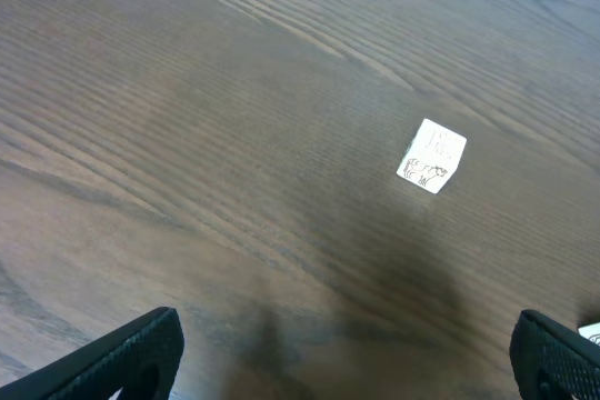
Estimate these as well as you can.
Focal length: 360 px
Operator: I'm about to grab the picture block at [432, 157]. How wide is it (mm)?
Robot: 31 mm
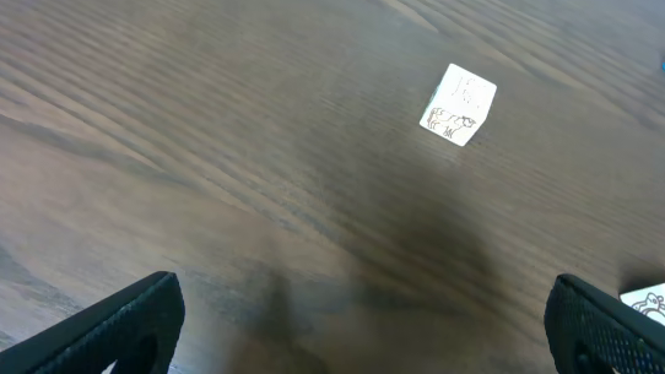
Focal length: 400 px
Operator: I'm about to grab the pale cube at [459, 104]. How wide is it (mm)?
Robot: 31 mm
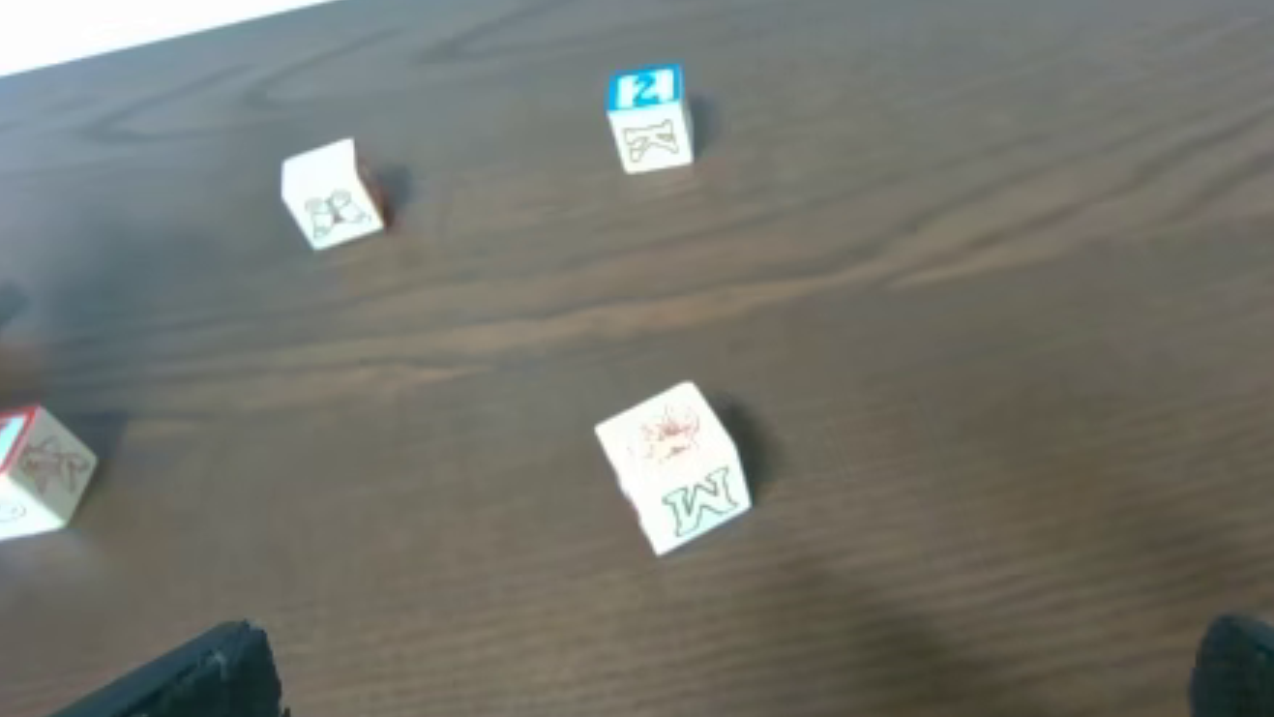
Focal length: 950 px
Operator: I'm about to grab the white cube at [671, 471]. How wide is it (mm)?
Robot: 32 mm
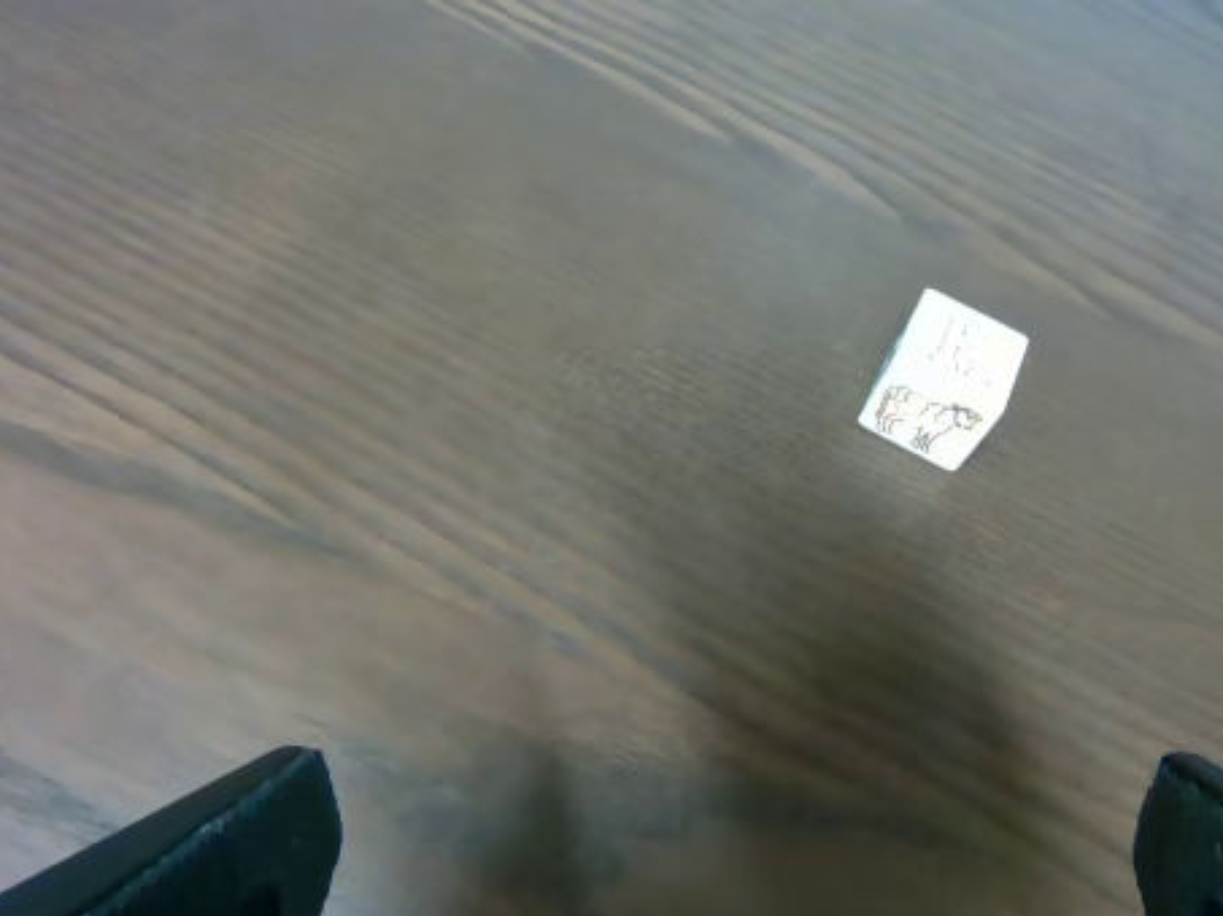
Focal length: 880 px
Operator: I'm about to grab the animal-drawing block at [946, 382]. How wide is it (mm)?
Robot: 31 mm
